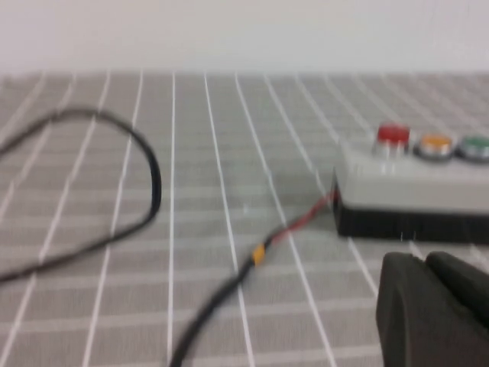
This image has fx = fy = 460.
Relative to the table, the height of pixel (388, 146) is 3 inches.
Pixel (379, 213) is 1 inch above the table.
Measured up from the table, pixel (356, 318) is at 0 inches.
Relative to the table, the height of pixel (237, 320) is 0 inches.
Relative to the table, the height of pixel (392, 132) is 3 inches.
